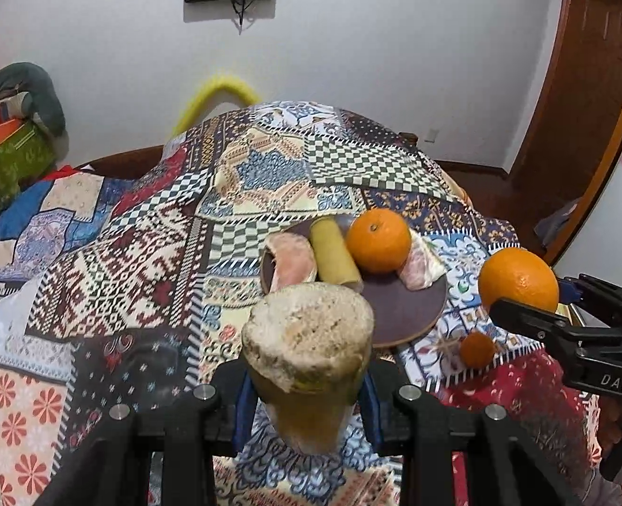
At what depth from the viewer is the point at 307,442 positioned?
0.325ft

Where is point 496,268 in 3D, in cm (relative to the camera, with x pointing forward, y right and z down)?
(15.7, 11.8, 0.9)

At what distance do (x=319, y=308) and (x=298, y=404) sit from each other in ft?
0.10

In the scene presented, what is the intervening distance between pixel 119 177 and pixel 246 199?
2.068 feet

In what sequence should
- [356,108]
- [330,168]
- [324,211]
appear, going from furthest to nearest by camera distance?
[356,108], [330,168], [324,211]

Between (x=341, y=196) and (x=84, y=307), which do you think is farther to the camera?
(x=341, y=196)

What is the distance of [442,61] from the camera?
4.169ft

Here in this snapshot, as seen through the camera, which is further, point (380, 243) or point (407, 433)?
point (380, 243)

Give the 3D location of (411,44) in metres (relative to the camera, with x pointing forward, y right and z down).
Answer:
(1.184, 0.531, -1.110)

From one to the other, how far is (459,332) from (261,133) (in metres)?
0.46

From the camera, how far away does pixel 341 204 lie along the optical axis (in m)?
0.41

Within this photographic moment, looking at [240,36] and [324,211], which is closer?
[324,211]

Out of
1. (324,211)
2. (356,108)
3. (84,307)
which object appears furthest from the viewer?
(356,108)

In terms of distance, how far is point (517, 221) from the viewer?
5.127 feet

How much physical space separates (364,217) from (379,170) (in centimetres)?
26.3

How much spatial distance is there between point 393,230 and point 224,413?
0.788ft

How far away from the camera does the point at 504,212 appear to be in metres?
1.62

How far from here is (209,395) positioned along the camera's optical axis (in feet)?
0.24

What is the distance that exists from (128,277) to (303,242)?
0.19 meters

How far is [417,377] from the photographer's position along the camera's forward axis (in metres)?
0.22

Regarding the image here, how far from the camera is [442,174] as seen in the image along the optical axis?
0.63 metres

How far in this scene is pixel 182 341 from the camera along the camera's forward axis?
0.706 ft

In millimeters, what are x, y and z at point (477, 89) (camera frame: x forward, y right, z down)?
(1429, 1063, -1057)
